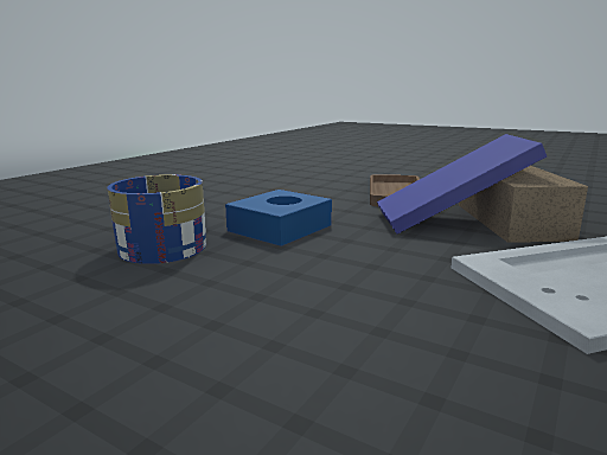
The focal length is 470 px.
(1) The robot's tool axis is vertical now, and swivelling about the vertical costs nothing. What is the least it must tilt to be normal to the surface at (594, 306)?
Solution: 1 deg
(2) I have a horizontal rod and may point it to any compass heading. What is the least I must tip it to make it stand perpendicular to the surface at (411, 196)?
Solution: 62 deg
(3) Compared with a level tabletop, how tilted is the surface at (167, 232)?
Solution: 89 deg
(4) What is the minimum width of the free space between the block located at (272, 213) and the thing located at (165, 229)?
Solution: 2.7 cm
